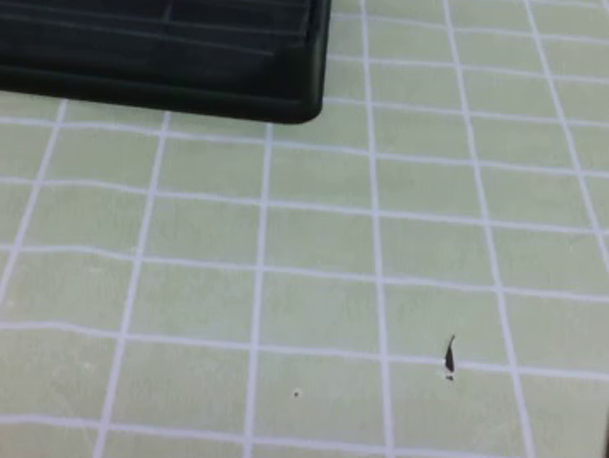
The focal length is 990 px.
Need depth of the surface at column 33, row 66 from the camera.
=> It's roughly 40.9 centimeters from the lens.
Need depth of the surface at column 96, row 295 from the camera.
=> It's roughly 33.8 centimeters from the lens.
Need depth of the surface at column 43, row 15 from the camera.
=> It's roughly 42.7 centimeters from the lens.
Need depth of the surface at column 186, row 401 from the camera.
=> It's roughly 31.2 centimeters from the lens.
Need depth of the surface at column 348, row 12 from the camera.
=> It's roughly 48.9 centimeters from the lens.
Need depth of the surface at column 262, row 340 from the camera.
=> It's roughly 33.3 centimeters from the lens.
